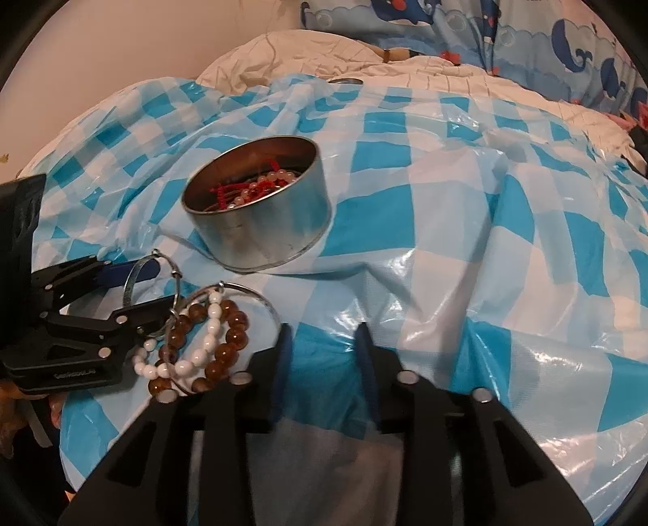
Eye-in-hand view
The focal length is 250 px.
For this image, determine the depth of pixel (185, 319). (Unit: centimeters) Return JSON.

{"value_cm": 13.0}

Next: pixel (356, 196) or pixel (150, 168), which is closer to the camera? Return JSON.

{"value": "pixel (356, 196)"}

Could you work out the distance between pixel (494, 346) and pixel (356, 196) (centimeters)? Return JSON.

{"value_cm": 13.5}

Which is the more faraway one, pixel (494, 346) or pixel (237, 213)? Return JSON.

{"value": "pixel (237, 213)"}

Which object lies further away from the lens, pixel (129, 395) or pixel (192, 124)? Return JSON.

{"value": "pixel (192, 124)"}

Compute the norm of the vector from pixel (129, 395) to pixel (192, 124). (Unit: centimeters) Return JSON.

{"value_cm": 51.5}

Now find how far pixel (150, 168) is from pixel (237, 213). (Unit: centimeters) Return JSON.

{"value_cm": 24.5}

